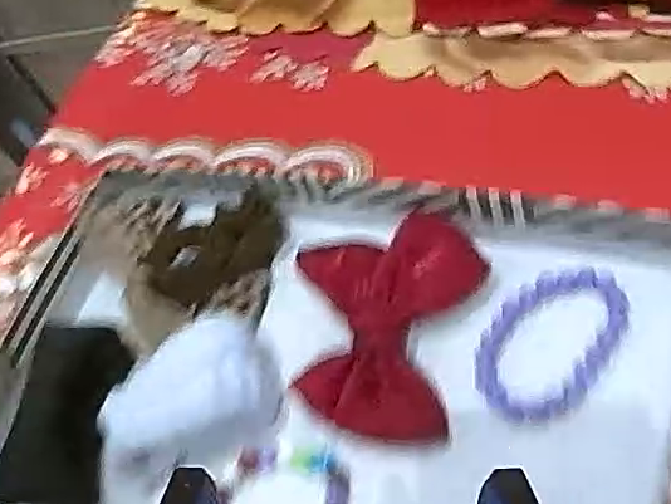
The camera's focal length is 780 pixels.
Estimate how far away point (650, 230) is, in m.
0.307
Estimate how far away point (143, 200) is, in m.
0.444
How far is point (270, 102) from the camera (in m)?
0.481
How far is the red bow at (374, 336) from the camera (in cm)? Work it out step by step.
True span ≈ 10.0 cm
Opposite edges: (351, 432), (404, 218)
Span in pixels = √((404 - 351)² + (432 - 218)²) = 220 px
Depth = focal length · true span / span in pixels = 780 · 10.0 / 220 = 35.5 cm
